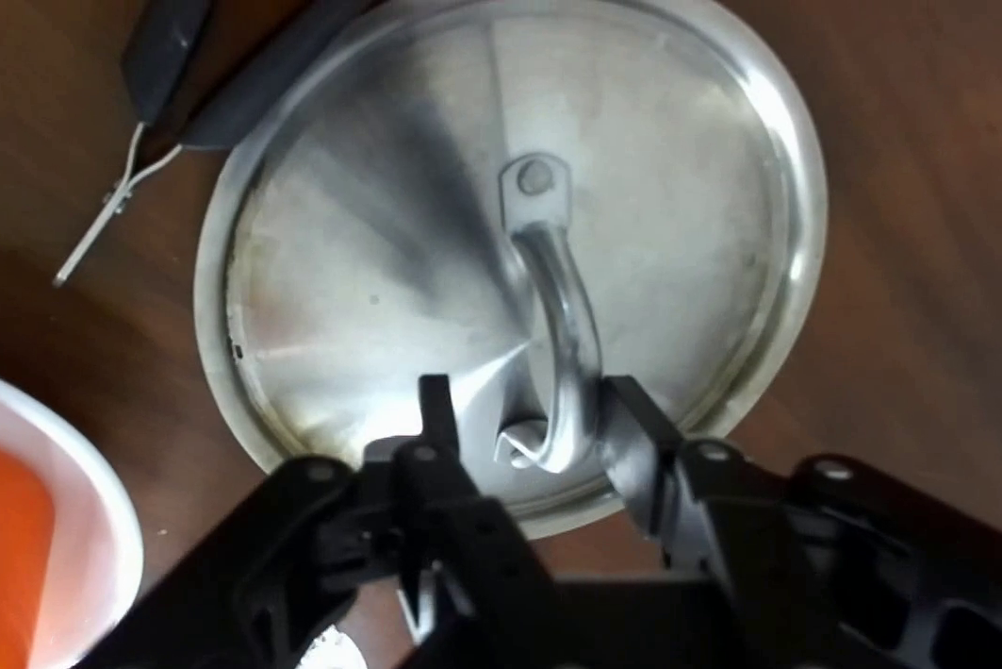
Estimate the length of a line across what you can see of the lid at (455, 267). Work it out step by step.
Physical span: about 18.4 cm
Edge pixels: (198, 267), (818, 267)
Span in pixels = 818 - 198 = 620 px
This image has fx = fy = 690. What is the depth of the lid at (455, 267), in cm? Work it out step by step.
Distance from the camera = focal length * physical span / span in pixels = 690 * 18.4 / 620 = 20.5 cm
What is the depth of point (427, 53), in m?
0.172
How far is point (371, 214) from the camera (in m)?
0.190
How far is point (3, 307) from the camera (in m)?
0.192
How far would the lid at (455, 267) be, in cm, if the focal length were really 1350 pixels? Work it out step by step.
Distance from the camera = focal length * physical span / span in pixels = 1350 * 18.4 / 620 = 40.1 cm
